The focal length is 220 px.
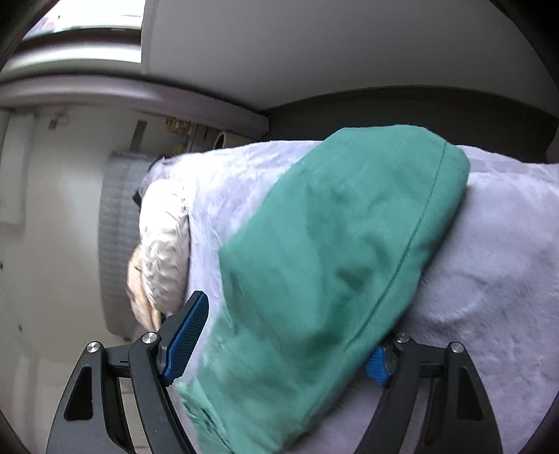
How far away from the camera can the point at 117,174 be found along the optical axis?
49.20 inches

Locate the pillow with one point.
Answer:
(164, 251)

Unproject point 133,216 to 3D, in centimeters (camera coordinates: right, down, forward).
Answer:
(-105.5, -16.0, 134.7)

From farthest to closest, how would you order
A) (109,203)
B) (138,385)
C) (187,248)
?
(109,203) → (187,248) → (138,385)

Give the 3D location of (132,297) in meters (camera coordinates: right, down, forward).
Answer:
(-0.679, 0.286, 0.831)

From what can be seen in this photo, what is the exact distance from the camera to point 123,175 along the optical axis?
50.03 inches

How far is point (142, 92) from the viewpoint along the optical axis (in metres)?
0.893

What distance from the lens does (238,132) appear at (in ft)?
4.382

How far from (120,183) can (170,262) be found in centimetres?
129.9

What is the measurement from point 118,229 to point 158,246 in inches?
49.65

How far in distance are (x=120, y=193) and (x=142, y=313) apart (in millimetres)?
1011

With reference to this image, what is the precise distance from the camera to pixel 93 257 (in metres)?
1.296

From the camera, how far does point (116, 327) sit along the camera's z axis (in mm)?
1415

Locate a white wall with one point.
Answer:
[52, 209]

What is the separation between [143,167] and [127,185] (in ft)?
0.600

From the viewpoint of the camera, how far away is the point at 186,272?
48.2cm

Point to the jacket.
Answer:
(332, 244)

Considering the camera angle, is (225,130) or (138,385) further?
(225,130)

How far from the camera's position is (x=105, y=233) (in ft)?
4.153

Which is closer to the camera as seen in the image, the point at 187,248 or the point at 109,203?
the point at 187,248
